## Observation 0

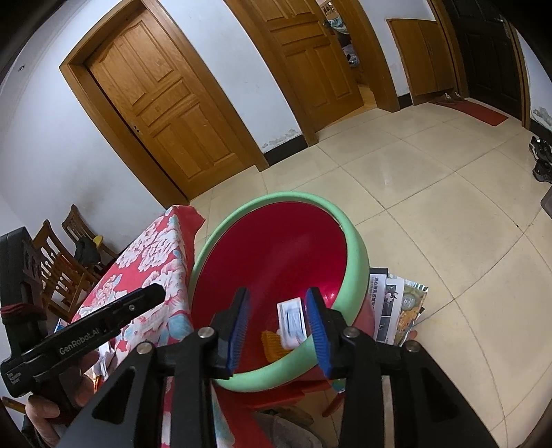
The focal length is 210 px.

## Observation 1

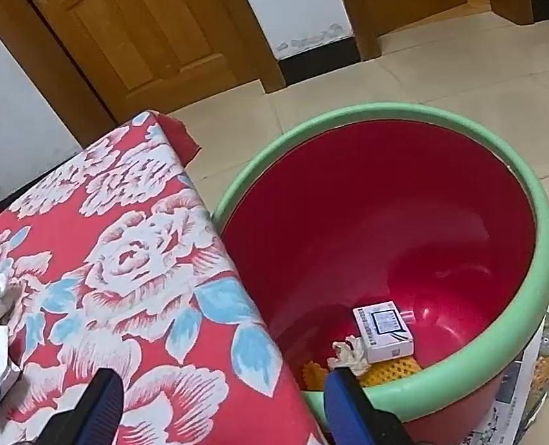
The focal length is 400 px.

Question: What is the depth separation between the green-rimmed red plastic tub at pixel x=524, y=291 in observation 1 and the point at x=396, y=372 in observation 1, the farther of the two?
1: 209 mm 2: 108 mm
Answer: 1

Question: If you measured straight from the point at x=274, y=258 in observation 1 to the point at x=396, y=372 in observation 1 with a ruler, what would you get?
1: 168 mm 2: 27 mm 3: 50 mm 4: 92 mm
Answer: 1

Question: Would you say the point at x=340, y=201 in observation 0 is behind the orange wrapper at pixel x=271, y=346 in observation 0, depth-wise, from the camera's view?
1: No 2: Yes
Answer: 2

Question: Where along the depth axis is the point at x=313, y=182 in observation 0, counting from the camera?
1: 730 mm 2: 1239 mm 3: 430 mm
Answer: 2

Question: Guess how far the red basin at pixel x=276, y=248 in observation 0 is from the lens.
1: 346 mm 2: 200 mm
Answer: 1

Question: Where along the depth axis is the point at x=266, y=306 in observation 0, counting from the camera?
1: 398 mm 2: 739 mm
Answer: 1

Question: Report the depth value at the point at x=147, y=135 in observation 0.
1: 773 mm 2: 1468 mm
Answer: 2

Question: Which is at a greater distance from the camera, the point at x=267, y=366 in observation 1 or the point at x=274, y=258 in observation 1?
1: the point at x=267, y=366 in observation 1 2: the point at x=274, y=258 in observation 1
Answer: 2

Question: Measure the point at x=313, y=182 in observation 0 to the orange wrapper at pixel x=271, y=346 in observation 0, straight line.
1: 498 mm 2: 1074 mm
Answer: 2

